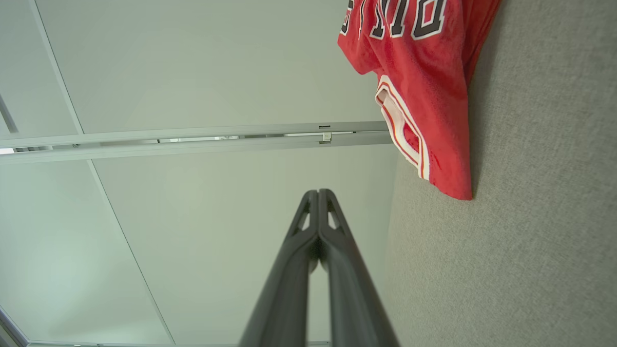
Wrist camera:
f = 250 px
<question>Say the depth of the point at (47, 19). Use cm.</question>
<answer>approx. 62.4 cm</answer>
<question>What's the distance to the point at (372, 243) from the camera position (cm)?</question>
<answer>approx. 88.1 cm</answer>
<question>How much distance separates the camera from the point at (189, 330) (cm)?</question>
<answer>approx. 107.5 cm</answer>
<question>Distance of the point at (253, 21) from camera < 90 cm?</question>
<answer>yes</answer>
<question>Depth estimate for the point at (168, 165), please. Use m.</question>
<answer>approx. 0.784 m</answer>
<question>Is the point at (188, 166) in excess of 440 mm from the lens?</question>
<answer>yes</answer>
